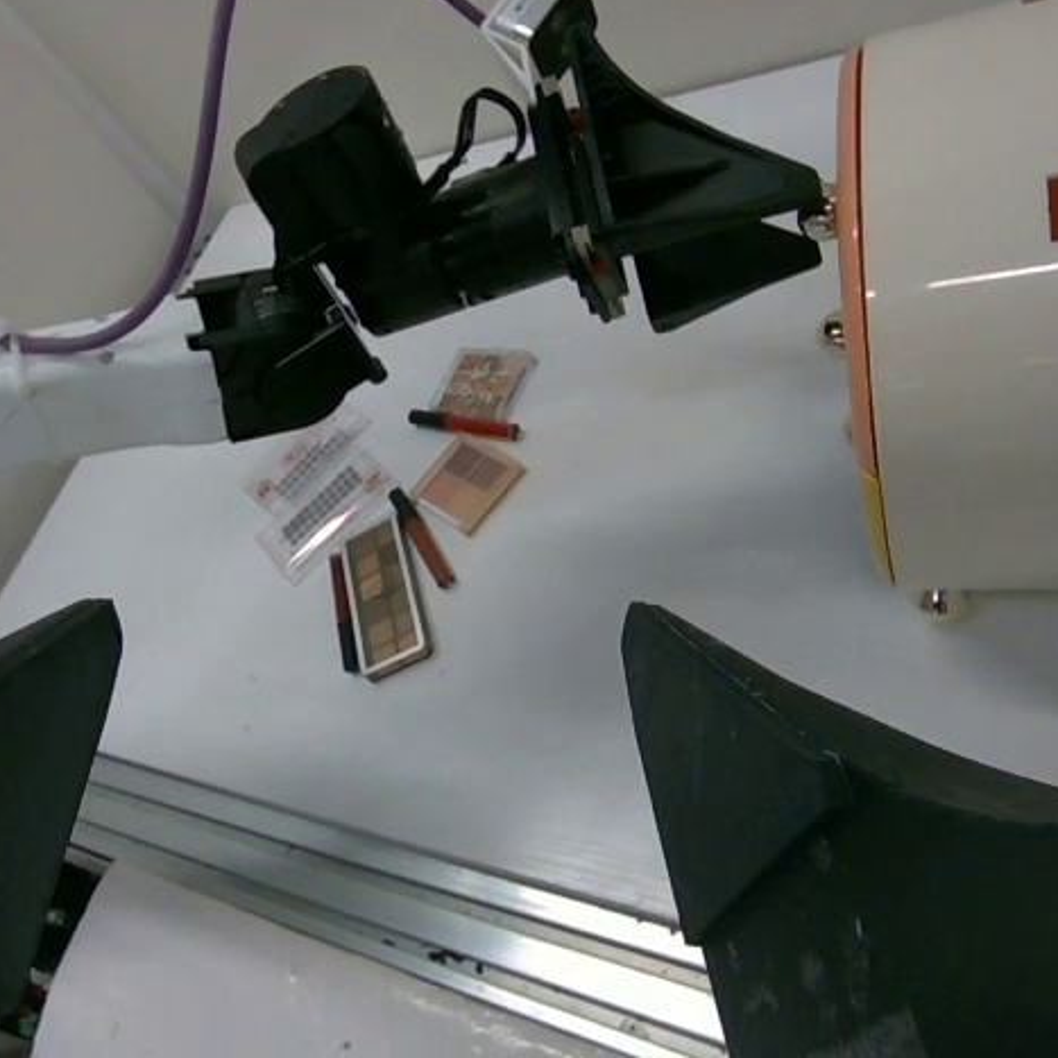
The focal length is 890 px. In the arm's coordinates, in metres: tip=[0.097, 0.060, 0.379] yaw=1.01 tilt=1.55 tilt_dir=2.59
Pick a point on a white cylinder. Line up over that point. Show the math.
White cylinder: at (973, 116)
Spot straight below the gripper: (802, 996)
Error right in the picture ≈ 0.163 m
Error up in the picture ≈ 0.214 m
Picture right, in the arm's axes = (cos(yaw), sin(yaw)) = (cos(1.01), sin(1.01)) = (0.532, 0.847)
Picture up, in the arm's axes = (-sin(yaw), cos(yaw)) = (-0.847, 0.532)
Move = error right · picture right + error up · picture up = 0.163 · (0.532, 0.847) + 0.214 · (-0.847, 0.532) = (-0.095, 0.252) m
New position = tip + move = (0.097, 0.060) + (-0.095, 0.252) = (0.002, 0.312) m
Distance to move = √((-0.095)² + 0.252²) = 0.269 m
Lined up to begin with (within 0.02 m)? 0.269 ≥ 0.02, so no
